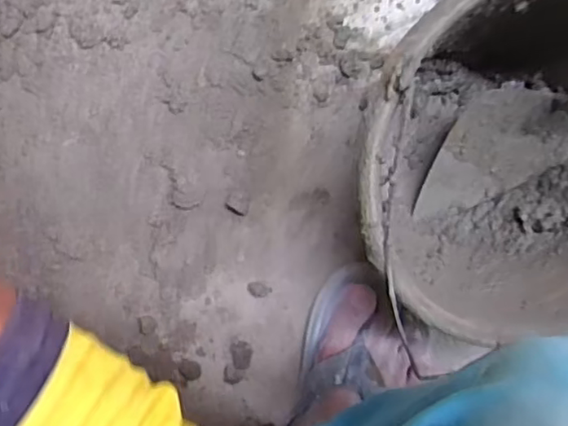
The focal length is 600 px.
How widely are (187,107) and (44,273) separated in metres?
0.201

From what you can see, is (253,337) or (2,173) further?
(253,337)

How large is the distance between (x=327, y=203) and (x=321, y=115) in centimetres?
7.8

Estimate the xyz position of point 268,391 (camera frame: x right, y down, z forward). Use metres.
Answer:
(-0.017, 0.168, 0.569)

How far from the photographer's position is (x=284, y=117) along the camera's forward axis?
1.736ft

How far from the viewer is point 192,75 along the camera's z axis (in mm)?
515

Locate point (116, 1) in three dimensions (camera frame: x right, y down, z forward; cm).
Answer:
(-14.4, -18.3, 49.9)

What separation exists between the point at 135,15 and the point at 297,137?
0.176 meters

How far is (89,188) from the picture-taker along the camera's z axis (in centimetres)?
52.4

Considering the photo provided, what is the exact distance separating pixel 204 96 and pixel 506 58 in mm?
245

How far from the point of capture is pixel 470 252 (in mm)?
501

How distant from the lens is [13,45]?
1.607 ft

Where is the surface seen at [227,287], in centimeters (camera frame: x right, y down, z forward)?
(-5.3, 6.9, 55.0)

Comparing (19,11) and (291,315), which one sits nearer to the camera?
(19,11)

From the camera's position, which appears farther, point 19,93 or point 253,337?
point 253,337

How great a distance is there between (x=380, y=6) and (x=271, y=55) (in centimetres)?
9.9

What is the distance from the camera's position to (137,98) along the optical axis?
516 mm

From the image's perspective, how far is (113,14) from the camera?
0.501 m

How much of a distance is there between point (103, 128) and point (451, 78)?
30.0 centimetres

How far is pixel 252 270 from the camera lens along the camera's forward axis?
21.54 inches

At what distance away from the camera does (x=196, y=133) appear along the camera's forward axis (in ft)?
1.718
